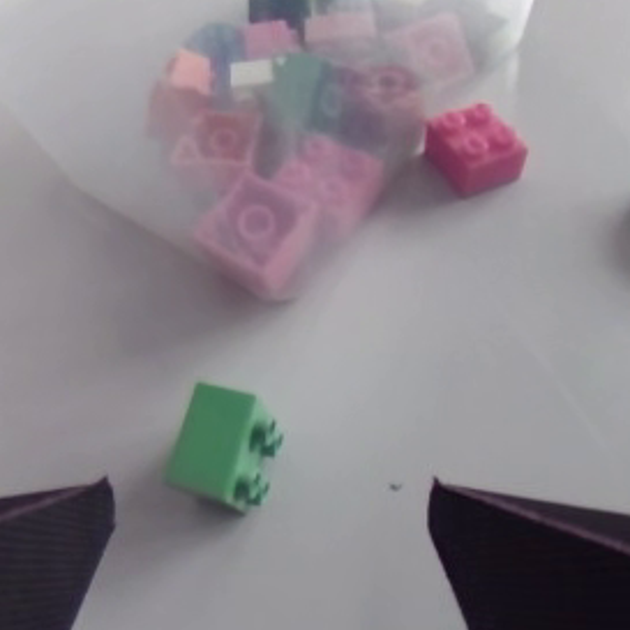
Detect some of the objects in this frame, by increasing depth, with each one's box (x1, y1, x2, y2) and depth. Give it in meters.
green toy brick: [166, 383, 284, 512]; 0.143 m
pink toy brick: [194, 173, 316, 300]; 0.173 m
pink toy brick: [272, 134, 383, 240]; 0.177 m
pink toy brick: [425, 104, 528, 196]; 0.180 m
pink toy brick: [305, 12, 376, 58]; 0.208 m
pink toy brick: [242, 21, 302, 60]; 0.212 m

